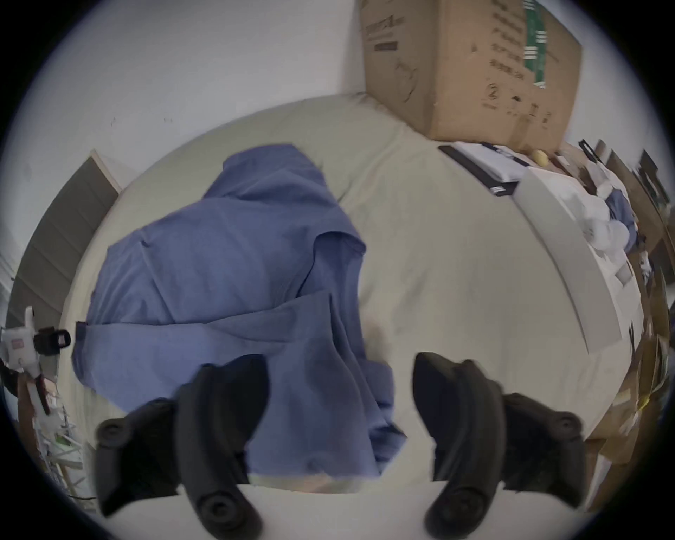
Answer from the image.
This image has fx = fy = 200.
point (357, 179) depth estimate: 26.6 centimeters
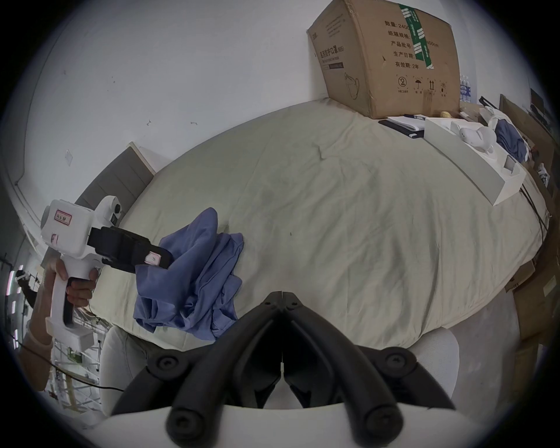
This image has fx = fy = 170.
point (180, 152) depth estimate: 107.6 centimeters
